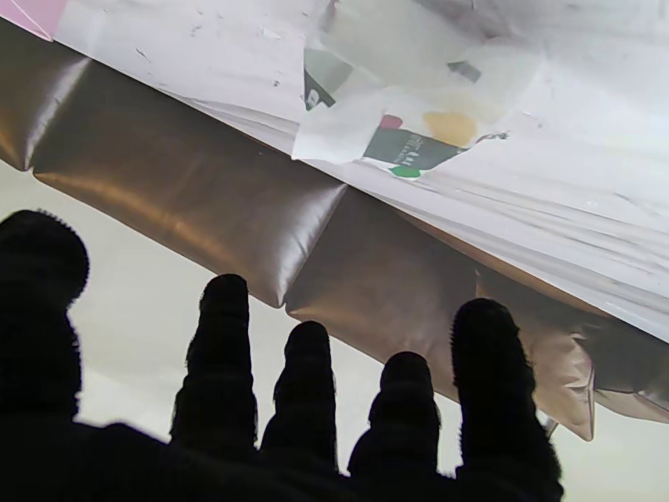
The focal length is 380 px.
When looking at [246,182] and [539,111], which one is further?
[246,182]

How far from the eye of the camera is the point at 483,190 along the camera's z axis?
0.33 meters

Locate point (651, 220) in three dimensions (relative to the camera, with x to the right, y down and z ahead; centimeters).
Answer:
(19.3, -1.8, 25.7)

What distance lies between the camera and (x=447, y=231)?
0.51 metres

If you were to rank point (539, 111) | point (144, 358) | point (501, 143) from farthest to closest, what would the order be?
point (144, 358) > point (501, 143) > point (539, 111)

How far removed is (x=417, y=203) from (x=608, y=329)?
0.33m

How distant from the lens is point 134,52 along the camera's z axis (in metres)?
0.39

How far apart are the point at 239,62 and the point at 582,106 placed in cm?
23.2

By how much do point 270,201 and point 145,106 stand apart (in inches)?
8.38

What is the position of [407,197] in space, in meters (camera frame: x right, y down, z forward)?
(0.080, -0.060, 0.444)

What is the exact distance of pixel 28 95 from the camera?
1.540ft

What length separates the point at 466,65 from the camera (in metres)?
0.16

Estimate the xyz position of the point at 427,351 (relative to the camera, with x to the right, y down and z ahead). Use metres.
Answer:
(0.122, 0.134, 0.525)

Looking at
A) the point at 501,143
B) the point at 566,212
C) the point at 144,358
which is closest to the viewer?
the point at 501,143

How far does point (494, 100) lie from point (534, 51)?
0.081ft

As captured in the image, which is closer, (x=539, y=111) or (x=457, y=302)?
(x=539, y=111)

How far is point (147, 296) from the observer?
1.555 feet

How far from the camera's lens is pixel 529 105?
7.89 inches

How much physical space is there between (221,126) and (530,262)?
41.8cm

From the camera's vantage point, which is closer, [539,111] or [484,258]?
[539,111]

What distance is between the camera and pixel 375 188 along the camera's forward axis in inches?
18.59

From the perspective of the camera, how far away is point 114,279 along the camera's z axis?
468 millimetres

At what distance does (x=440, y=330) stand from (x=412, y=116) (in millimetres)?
406
